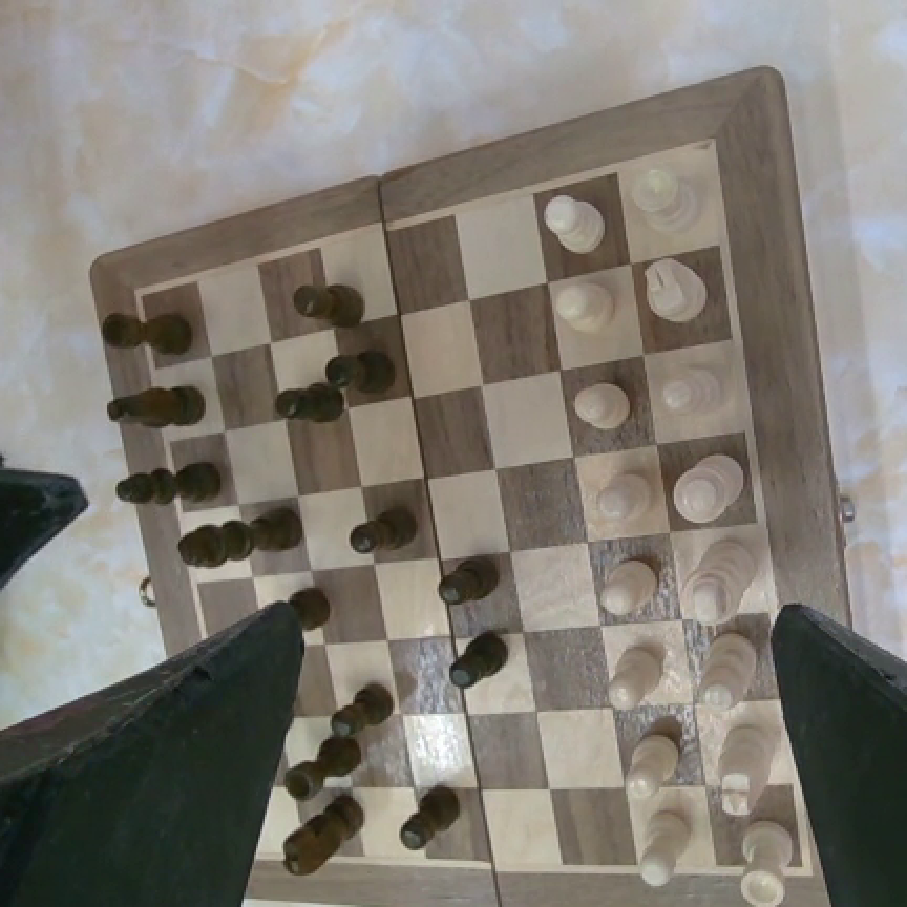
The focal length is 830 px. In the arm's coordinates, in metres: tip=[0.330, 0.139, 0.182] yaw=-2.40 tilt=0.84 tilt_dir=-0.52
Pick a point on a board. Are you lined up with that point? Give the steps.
Board: at (477, 441)
Going straight down, the gripper lands at: (678, 536)
Offset right in the picture ≈ -0.074 m
Offset up in the picture ≈ 0.032 m
Picture right, in the arm's axes = (cos(yaw), sin(yaw)) = (cos(-2.40), sin(-2.40)) = (-0.737, -0.675)
Picture up, in the arm's axes = (-sin(yaw), cos(yaw)) = (0.675, -0.737)
Move = offset right · picture right + offset up · picture up = -0.074 · (-0.737, -0.675) + 0.032 · (0.675, -0.737) = (0.076, 0.026) m
Goal = tip + move = (0.330, 0.139) + (0.076, 0.026) = (0.406, 0.165) m
Distance to move = √(0.076² + 0.026²) = 0.080 m
Lined up (within 0.02 m)? 0.080 ≥ 0.02, so no
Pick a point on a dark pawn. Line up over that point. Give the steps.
Dark pawn: at (322, 834)
Going straight down, the gripper lands at: (678, 536)
Offset right in the picture ≈ -0.133 m
Offset up in the picture ≈ -0.121 m
Picture right, in the arm's axes = (cos(yaw), sin(yaw)) = (cos(-2.40), sin(-2.40)) = (-0.737, -0.675)
Picture up, in the arm's axes = (-sin(yaw), cos(yaw)) = (0.675, -0.737)
Move = offset right · picture right + offset up · picture up = -0.133 · (-0.737, -0.675) + (-0.121) · (0.675, -0.737) = (0.016, 0.179) m
Goal = tip + move = (0.330, 0.139) + (0.016, 0.179) = (0.346, 0.318) m
Distance to move = √(0.016² + 0.179²) = 0.180 m
Lined up to begin with (within 0.02 m)? 0.180 ≥ 0.02, so no
